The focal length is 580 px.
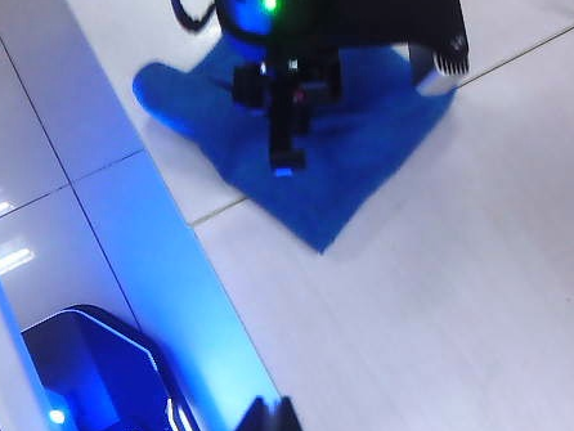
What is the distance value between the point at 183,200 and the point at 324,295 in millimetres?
110

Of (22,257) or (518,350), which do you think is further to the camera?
(22,257)

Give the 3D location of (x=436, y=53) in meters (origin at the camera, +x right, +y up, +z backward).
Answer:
(0.075, 0.082, -0.286)

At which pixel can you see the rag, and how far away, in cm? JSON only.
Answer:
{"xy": [332, 160], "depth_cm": 38.3}

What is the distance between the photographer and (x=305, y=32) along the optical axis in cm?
27.6

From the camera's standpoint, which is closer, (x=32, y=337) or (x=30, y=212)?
(x=32, y=337)

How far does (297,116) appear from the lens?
0.292 m

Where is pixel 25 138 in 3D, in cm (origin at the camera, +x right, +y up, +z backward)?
(-51.7, 15.4, -119.4)

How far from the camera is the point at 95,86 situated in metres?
1.230

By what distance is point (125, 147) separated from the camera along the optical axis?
119.1 centimetres

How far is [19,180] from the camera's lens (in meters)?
1.168

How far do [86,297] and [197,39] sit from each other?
2.586 feet

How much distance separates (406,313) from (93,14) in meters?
0.307

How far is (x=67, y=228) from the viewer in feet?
3.743

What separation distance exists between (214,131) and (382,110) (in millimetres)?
115

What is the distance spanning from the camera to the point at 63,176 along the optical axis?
117.0 cm

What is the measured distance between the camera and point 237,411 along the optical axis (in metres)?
1.047

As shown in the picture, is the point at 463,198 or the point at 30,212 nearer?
the point at 463,198
